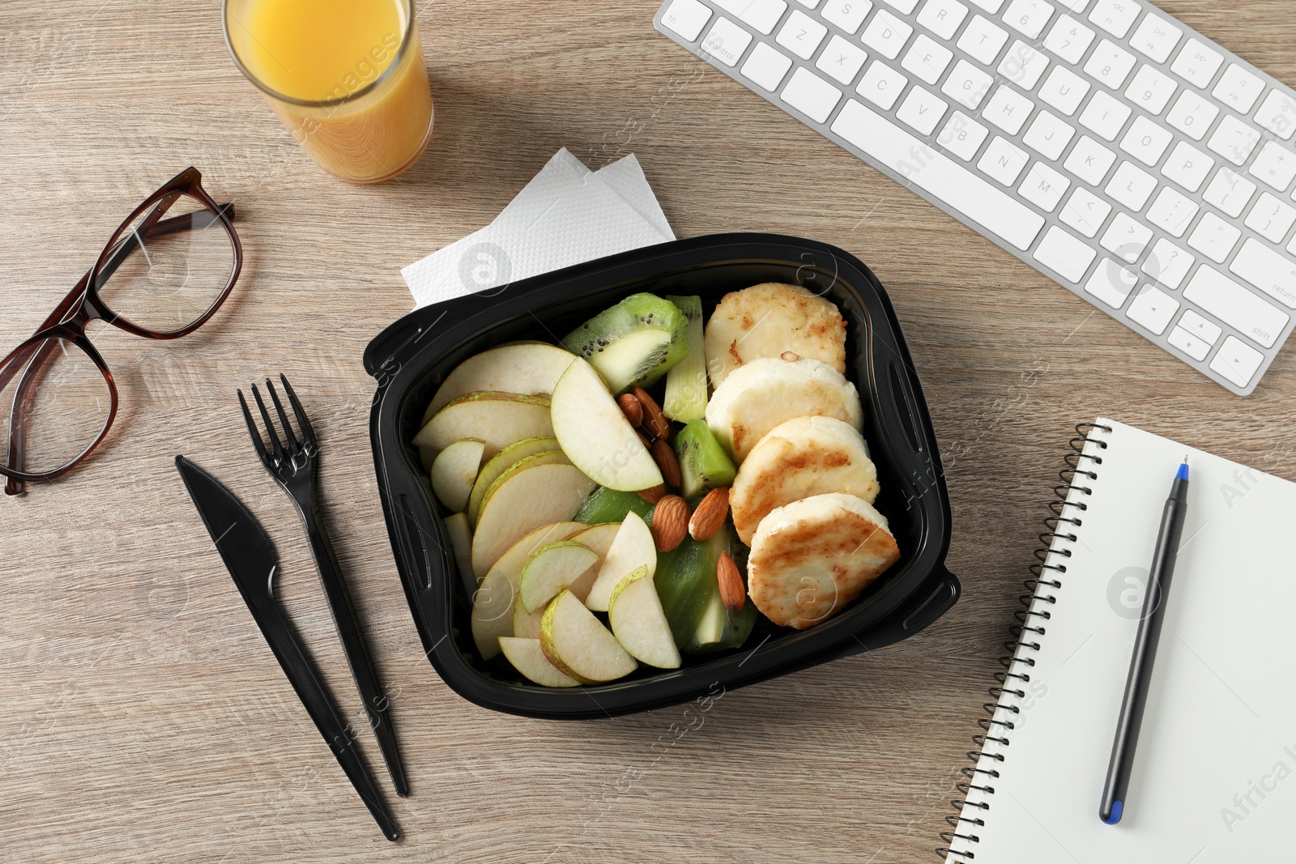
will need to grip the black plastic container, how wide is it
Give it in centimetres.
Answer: 19.0
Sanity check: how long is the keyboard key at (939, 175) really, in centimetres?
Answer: 8.9
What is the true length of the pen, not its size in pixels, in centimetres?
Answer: 13.7
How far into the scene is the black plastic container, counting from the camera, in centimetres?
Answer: 39.6
